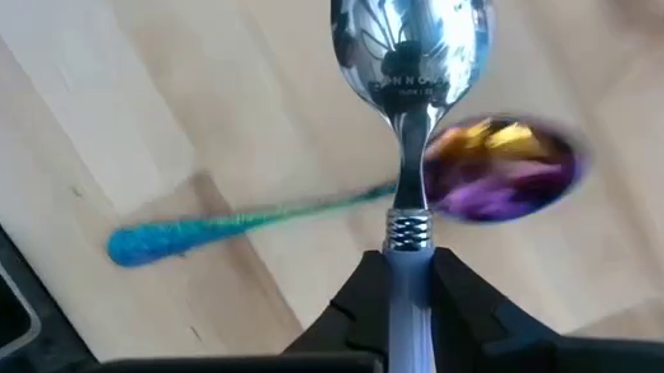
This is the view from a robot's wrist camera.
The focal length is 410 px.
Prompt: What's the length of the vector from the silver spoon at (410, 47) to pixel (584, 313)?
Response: 12.8 cm

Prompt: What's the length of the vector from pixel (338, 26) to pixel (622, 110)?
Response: 10.6 cm

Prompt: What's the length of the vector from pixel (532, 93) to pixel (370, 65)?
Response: 7.7 cm

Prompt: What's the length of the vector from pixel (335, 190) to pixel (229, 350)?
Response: 8.6 cm

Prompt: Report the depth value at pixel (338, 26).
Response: 9.1 cm

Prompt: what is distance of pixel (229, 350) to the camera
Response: 18.0 cm

